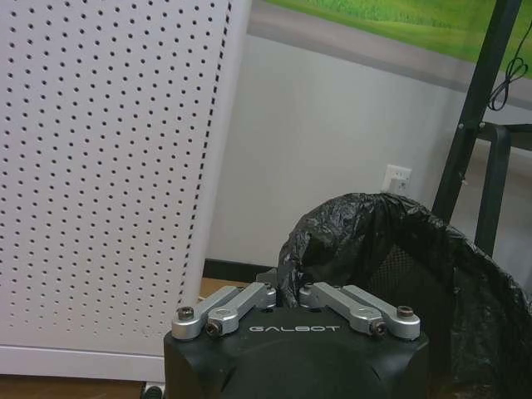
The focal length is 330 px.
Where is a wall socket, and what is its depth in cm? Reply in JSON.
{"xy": [396, 183], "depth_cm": 98.2}
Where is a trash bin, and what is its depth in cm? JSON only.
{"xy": [381, 243], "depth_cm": 29.2}
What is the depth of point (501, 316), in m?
0.270
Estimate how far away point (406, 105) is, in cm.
95.5
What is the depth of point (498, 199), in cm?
76.5
